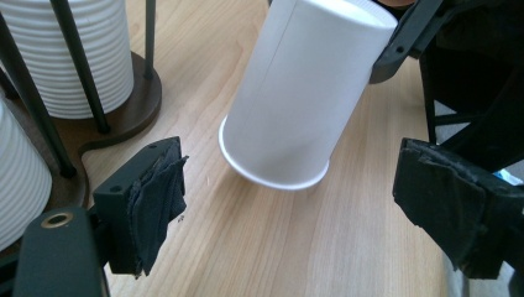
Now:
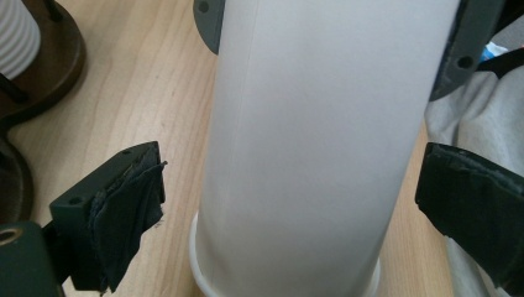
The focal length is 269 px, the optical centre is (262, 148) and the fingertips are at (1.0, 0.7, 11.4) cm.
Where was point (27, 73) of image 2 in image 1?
[115, 113]
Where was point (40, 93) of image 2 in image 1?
[119, 129]
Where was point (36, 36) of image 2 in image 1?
[130, 86]
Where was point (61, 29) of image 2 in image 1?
[149, 85]
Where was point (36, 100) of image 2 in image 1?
[115, 134]
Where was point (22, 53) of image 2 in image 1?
[118, 97]
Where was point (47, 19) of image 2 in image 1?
[141, 76]
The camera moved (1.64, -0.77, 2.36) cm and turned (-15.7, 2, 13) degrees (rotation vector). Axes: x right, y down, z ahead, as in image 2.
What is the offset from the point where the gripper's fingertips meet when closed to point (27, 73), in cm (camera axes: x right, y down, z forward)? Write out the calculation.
Match in image 1: (115, 113)
Lens distortion: small
Corrected for the turn = (115, 113) rotated by (15.7, -2, -13) degrees = (80, 72)
Shift in x = 80 - 27 = 53 px
Pixels from centre = 80 - 262 = -182 px
Depth = (focal length * move right - pixels from centre * move ahead) / shift = (269 * 1.64 - (-182) * 2.36) / 53 = (441.16 - (-429.52)) / 53 = 870.68 / 53 = 16.4 cm
Right of the camera = (x - centre x) * depth / focal length = (27 - 262) * 16.4 / 269 = -14.3 cm
Down from the camera = (y - centre y) * depth / focal length = (73 - 148) * 16.4 / 269 = -4.6 cm
Offset = (right, down, depth) - fingertips = (-14.3, -4.6, 16.4) - (1.0, 0.7, 11.4) = (-15.3, -5.3, 5.0) cm
Is that point where the fingertips would close? no
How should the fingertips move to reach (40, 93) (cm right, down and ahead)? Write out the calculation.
Match in image 1: (119, 129)
Lens distortion: small
Corrected for the turn = (119, 129) rotated by (15.7, -2, -13) degrees = (91, 88)
Shift in x = 91 - 40 = 51 px
Pixels from centre = 91 - 262 = -171 px
Depth = (focal length * move right - pixels from centre * move ahead) / shift = (269 * 1.64 - (-171) * 2.36) / 51 = (441.16 - (-403.56)) / 51 = 844.72 / 51 = 16.6 cm
Right of the camera ~ -13.9 cm
Down from the camera ~ -3.4 cm
Offset = (right, down, depth) - fingertips = (-13.9, -3.4, 16.6) - (1.0, 0.7, 11.4) = (-14.9, -4.1, 5.2) cm
Is that point where the fingertips would close? no
